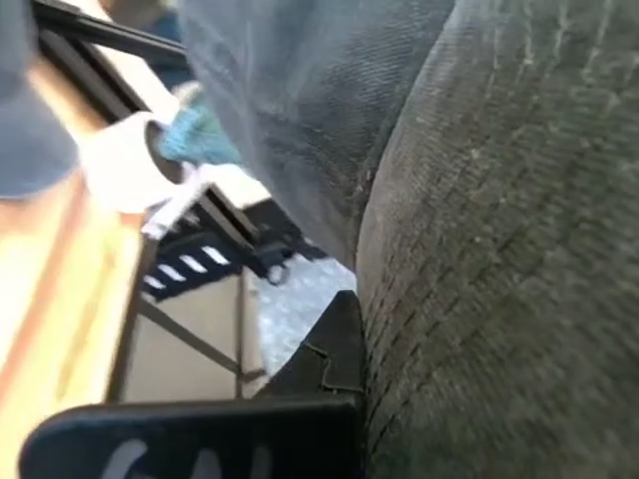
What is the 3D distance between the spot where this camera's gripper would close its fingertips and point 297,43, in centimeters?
7.4

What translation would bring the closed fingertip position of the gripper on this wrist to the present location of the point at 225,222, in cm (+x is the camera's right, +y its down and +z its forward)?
(-16.4, -4.6, 58.5)

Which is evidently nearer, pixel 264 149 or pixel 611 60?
pixel 611 60

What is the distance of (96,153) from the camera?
0.475 m

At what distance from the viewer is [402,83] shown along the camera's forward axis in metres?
0.098

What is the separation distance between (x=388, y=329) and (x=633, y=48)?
56 mm

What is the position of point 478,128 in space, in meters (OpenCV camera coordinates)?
(0.027, -0.018, 0.071)

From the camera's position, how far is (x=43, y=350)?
1.165 ft

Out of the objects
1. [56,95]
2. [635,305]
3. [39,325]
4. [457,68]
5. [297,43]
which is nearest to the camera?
[635,305]

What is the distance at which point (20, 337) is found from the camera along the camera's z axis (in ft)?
1.123

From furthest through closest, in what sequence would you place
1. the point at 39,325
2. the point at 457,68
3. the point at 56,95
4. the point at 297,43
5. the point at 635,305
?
1. the point at 56,95
2. the point at 39,325
3. the point at 297,43
4. the point at 457,68
5. the point at 635,305

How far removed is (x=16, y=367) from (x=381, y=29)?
364 millimetres

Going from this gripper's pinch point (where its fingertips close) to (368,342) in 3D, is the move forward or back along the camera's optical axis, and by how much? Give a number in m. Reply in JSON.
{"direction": "back", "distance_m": 0.029}

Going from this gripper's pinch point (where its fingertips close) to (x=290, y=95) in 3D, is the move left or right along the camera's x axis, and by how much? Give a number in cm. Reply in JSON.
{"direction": "left", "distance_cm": 2.3}

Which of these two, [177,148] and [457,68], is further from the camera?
[177,148]

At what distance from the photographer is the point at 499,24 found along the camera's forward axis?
0.073 metres

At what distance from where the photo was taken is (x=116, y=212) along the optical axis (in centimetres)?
50.0

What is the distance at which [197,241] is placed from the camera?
69.2cm

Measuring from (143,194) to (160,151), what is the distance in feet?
0.175

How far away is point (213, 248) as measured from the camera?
70.7cm

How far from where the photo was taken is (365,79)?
0.103m

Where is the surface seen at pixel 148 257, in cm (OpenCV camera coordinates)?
(-20.3, 2.2, 52.2)

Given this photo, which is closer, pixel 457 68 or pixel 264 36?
pixel 457 68

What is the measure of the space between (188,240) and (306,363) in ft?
2.136

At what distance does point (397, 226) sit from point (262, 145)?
0.062 m

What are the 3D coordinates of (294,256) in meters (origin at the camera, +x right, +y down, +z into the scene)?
(-0.043, 0.030, 0.781)

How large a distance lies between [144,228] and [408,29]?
49.7 centimetres
